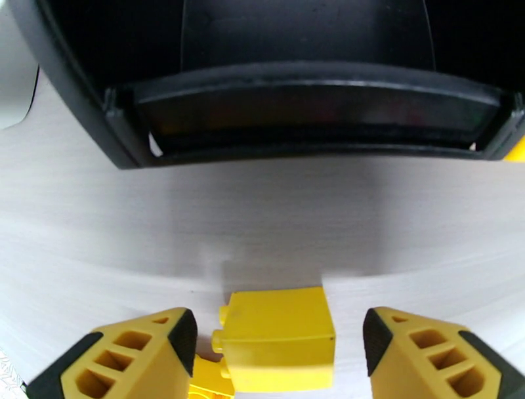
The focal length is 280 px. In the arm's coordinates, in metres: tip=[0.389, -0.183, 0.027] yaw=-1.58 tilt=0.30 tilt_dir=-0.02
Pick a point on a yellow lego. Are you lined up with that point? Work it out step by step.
Yellow lego: at (283, 351)
Where the gripper would land: (277, 330)
Gap right in the picture ≈ 0.001 m
Gap up in the picture ≈ 0.002 m
Picture right, in the arm's axes = (cos(yaw), sin(yaw)) = (cos(-1.58), sin(-1.58)) = (-0.009, -1.000)
Picture up, in the arm's axes = (-sin(yaw), cos(yaw)) = (1.000, -0.009)
Move = gap right × picture right + gap up × picture up = 0.001 × (-0.009, -1.000) + 0.002 × (1.000, -0.009) = (0.002, -0.001) m
Target = tip + move = (0.389, -0.183) + (0.002, -0.001) = (0.391, -0.184) m
Distance to move = √(0.002² + (-0.001)²) = 0.002 m
Lined up (within 0.02 m)? 0.002 < 0.02, so yes
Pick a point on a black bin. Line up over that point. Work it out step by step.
Black bin: at (79, 98)
Where the gripper would land: (277, 330)
Gap right in the picture ≈ -0.040 m
Gap up in the picture ≈ 0.075 m
Picture right, in the arm's axes = (cos(yaw), sin(yaw)) = (cos(-1.58), sin(-1.58)) = (-0.009, -1.000)
Picture up, in the arm's axes = (-sin(yaw), cos(yaw)) = (1.000, -0.009)
Move = gap right × picture right + gap up × picture up = -0.040 × (-0.009, -1.000) + 0.075 × (1.000, -0.009) = (0.075, 0.039) m
Target = tip + move = (0.389, -0.183) + (0.075, 0.039) = (0.464, -0.144) m
Distance to move = √(0.075² + 0.039²) = 0.085 m
Lined up before moving (within 0.02 m)? 0.085 ≥ 0.02, so no
